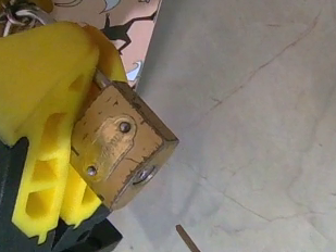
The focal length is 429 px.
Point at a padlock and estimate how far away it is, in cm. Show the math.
Location: (124, 159)
Opposite edges: (84, 110), (150, 181)
Apparent size = √((150 - 84)² + (181 - 110)²) = 97 px
True size ≈ 2.9 cm
Depth = focal length × true size / apparent size = 429 × 2.9 / 97 = 12.8 cm
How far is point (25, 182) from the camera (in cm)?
11.7
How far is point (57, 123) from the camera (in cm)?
12.1
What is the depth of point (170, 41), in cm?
19.8
